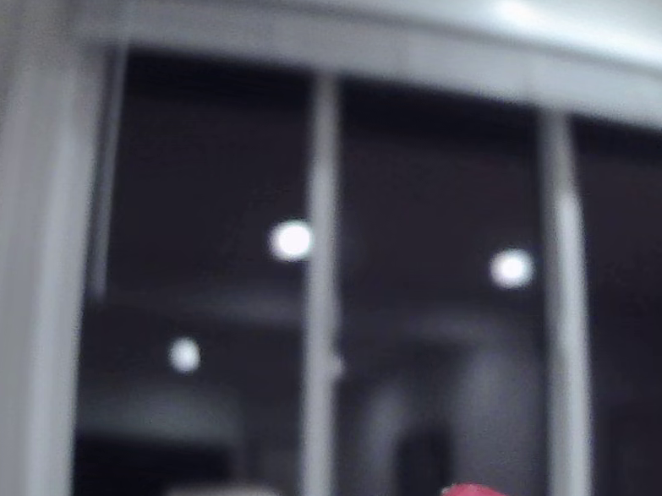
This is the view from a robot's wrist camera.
depth reading for the surface at (x=146, y=2) ... 1.44 metres
the surface at (x=369, y=156) distance from viewpoint ... 1.52 metres
camera-to-surface at (x=296, y=187) distance ... 1.47 metres
distance from camera to the surface at (x=310, y=449) ... 1.37 metres
distance camera to the surface at (x=265, y=157) ... 1.46 metres
the surface at (x=449, y=188) depth value ... 1.54 metres
distance camera to the surface at (x=397, y=121) ... 1.55 metres
